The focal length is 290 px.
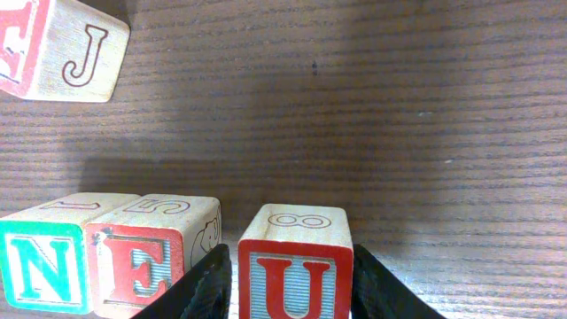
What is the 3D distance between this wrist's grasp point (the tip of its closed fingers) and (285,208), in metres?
0.017

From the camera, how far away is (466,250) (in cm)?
9.8

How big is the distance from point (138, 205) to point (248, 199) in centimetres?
3.7

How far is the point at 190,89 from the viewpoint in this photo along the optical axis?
0.333 feet

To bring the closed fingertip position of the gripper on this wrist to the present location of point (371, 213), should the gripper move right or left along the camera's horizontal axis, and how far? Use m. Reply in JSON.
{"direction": "right", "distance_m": 0.031}

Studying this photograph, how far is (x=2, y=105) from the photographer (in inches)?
4.42

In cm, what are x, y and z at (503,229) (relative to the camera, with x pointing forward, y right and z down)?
(9.5, 7.3, 2.3)

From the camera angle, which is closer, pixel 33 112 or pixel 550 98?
pixel 550 98

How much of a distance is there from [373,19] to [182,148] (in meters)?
0.078

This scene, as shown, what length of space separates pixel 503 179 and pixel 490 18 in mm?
50

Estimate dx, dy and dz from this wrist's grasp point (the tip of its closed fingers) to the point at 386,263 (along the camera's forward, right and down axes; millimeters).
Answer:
(7, 37, 3)

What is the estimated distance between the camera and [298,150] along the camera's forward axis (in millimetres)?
100

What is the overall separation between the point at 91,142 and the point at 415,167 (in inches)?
4.69

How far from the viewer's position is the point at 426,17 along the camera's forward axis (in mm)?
88

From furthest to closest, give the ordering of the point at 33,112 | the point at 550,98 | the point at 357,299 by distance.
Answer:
the point at 33,112 → the point at 550,98 → the point at 357,299

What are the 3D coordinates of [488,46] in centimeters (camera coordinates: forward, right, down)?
(8.7, 6.2, -3.5)

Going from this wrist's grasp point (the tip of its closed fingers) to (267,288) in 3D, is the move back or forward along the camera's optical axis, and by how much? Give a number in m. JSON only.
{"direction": "back", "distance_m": 0.019}

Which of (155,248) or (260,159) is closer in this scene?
(155,248)

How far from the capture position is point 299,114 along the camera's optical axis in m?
0.098

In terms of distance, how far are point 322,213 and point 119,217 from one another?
0.204 feet

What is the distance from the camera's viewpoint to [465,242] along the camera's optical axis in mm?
97

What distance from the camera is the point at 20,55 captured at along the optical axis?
7.5 centimetres

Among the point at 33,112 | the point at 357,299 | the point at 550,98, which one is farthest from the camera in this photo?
the point at 33,112

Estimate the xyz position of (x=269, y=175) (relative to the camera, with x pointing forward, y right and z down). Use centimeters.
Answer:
(10.3, -0.6, 0.5)

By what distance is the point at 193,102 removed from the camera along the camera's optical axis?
102 millimetres

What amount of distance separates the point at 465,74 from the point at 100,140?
13.0 centimetres

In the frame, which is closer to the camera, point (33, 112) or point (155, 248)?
point (155, 248)
